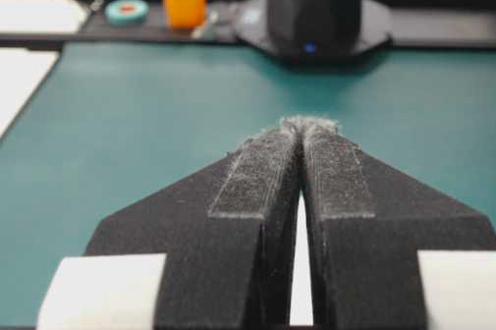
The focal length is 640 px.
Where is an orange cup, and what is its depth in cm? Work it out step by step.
Pixel: (184, 0)
Edges: (162, 1), (205, 1)
Size in the image = 205 - 162 = 43 px
True size ~ 5.2 cm
Depth = focal length * true size / size in the image = 640 * 5.2 / 43 = 77.4 cm
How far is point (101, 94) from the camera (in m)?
0.685
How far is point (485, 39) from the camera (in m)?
0.790
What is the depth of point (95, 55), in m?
0.757
